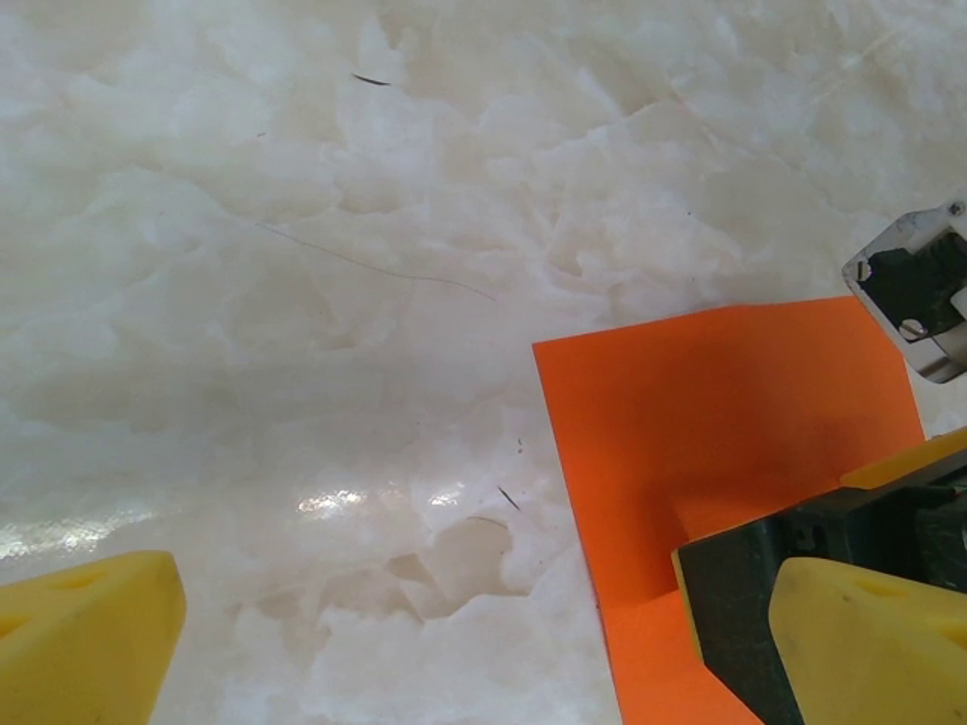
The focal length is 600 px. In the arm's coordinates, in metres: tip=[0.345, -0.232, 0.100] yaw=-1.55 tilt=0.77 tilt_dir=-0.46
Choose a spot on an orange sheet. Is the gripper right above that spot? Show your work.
Orange sheet: at (703, 422)
Where the gripper would land: (355, 542)
Error right in the image ≈ 0.128 m
Error up in the image ≈ 0.042 m
Image right, in the arm's axes = (cos(yaw), sin(yaw)) = (cos(-1.55), sin(-1.55)) = (0.021, -1.000)
Image up, in the arm's axes = (-sin(yaw), cos(yaw)) = (1.000, 0.021)
Move = error right × image right + error up × image up = 0.128 × (0.021, -1.000) + 0.042 × (1.000, 0.021) = (0.045, -0.127) m
Goal = tip + move = (0.345, -0.232) + (0.045, -0.127) = (0.390, -0.359) m
Distance to move = √(0.045² + (-0.127)²) = 0.135 m
Lined up (within 0.02 m)? 0.135 ≥ 0.02, so no
